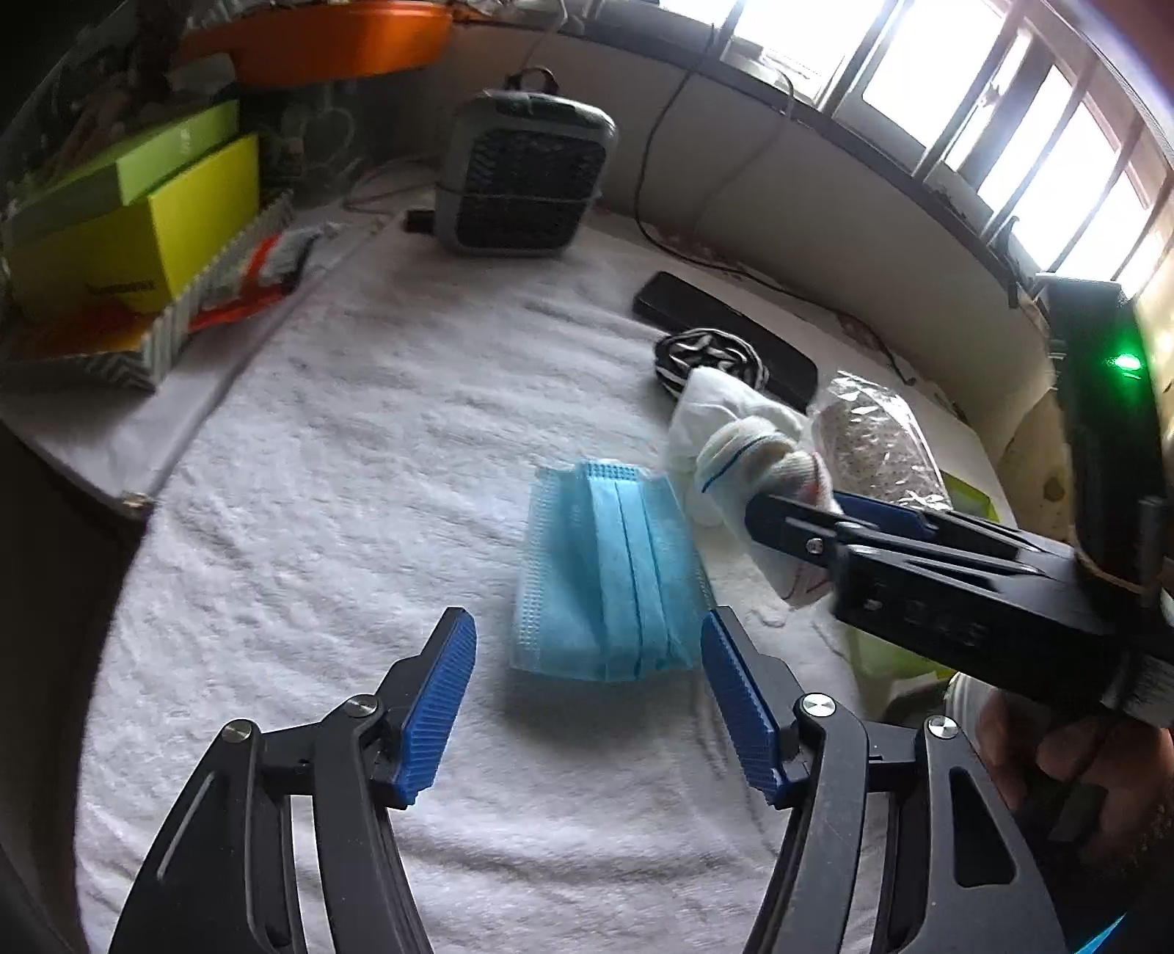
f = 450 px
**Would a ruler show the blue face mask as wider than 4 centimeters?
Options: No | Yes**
Yes

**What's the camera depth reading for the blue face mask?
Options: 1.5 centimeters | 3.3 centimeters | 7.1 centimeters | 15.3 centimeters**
15.3 centimeters

